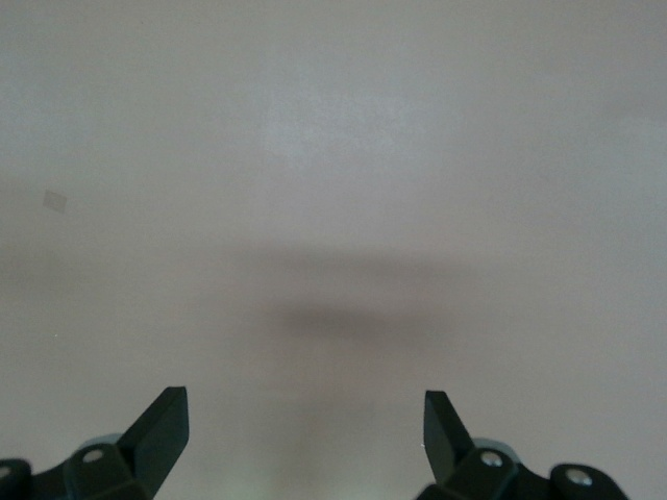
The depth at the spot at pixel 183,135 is 0.53 m.
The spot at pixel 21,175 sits 0.54 m from the camera.
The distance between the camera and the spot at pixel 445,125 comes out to 0.52 m.
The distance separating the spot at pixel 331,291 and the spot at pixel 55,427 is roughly 0.47 m.
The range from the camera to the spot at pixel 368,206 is 0.54 m.
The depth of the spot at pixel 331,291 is 0.56 m.
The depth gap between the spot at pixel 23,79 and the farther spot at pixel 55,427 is 0.08 m.
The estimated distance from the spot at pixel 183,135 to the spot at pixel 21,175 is 0.23 m.
